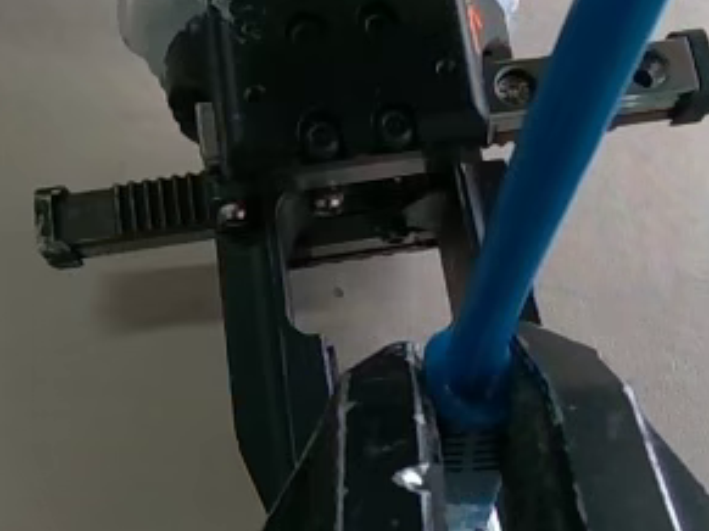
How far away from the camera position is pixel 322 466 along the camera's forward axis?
71 millimetres

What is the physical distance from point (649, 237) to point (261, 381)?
9.4cm

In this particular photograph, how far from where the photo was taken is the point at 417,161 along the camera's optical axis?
5.17 inches

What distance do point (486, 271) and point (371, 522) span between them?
22 mm

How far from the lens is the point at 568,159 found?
0.067 m

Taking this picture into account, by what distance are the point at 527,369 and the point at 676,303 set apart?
0.109 metres

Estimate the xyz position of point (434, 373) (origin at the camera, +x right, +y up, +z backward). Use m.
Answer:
(0.007, -0.010, -0.085)

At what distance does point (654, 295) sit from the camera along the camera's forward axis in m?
0.182

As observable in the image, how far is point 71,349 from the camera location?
0.558ft

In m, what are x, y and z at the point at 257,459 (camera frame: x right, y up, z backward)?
(-0.013, -0.026, -0.128)

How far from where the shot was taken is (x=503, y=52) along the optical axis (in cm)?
14.7

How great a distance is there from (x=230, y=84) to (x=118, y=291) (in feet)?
0.208

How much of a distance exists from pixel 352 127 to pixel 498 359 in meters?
0.051

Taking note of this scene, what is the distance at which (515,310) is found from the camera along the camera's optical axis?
3.12 inches

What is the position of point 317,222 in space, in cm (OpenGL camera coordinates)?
(-0.6, 0.7, -15.1)

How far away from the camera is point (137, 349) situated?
0.556 feet

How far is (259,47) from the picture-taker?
0.407 ft
